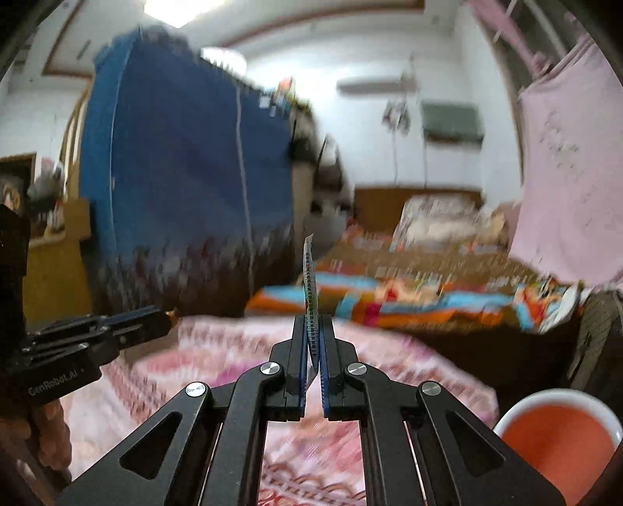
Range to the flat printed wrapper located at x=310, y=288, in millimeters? Around 116 mm.
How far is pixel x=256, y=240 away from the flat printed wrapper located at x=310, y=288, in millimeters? Approximately 1361 mm.
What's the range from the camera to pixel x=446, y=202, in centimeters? Roughly 184 cm from the viewpoint.
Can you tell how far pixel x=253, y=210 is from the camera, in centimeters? I'd estimate 140 cm.
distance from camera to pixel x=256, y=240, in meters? Its depth is about 1.43 m.
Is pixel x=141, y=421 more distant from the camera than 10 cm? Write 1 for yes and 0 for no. 1
